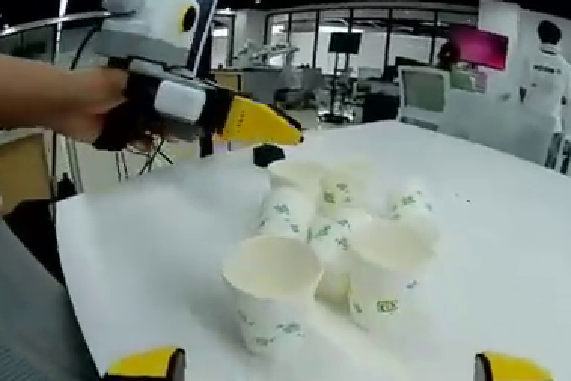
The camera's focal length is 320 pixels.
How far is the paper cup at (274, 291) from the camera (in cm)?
21.9
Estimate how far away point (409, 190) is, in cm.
41.5
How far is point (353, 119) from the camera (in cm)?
479.1
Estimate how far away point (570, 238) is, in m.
0.46
